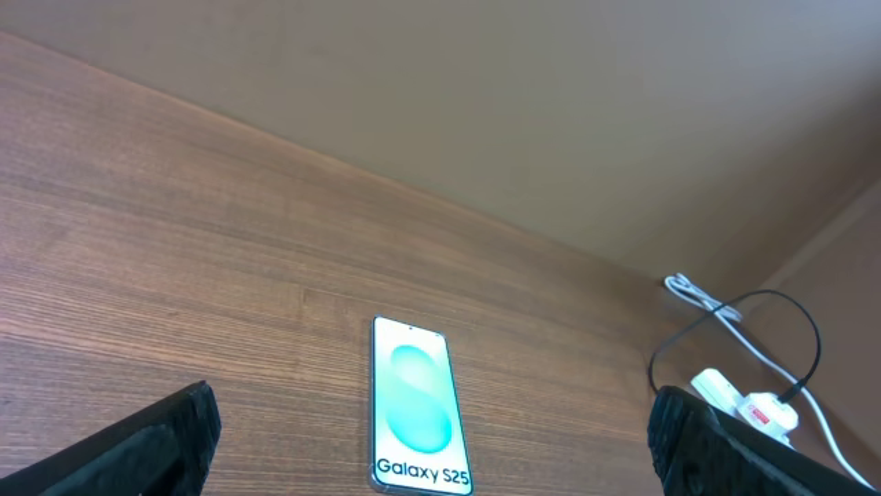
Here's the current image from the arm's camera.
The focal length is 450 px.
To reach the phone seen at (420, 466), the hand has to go left.
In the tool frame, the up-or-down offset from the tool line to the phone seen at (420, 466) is eighteen centimetres down.
